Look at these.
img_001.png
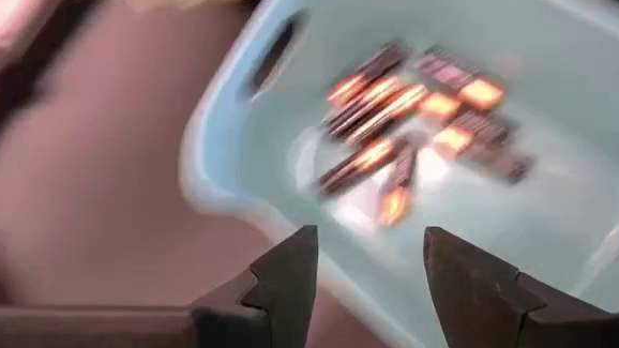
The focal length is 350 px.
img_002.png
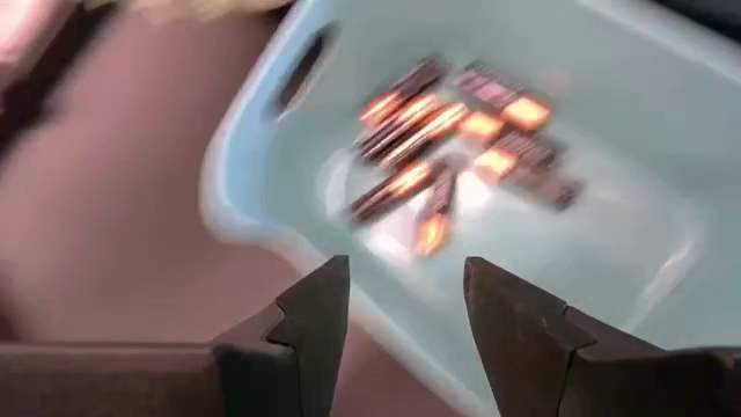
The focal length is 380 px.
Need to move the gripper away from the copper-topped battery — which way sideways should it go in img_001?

Left

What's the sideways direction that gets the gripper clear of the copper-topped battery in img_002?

Left

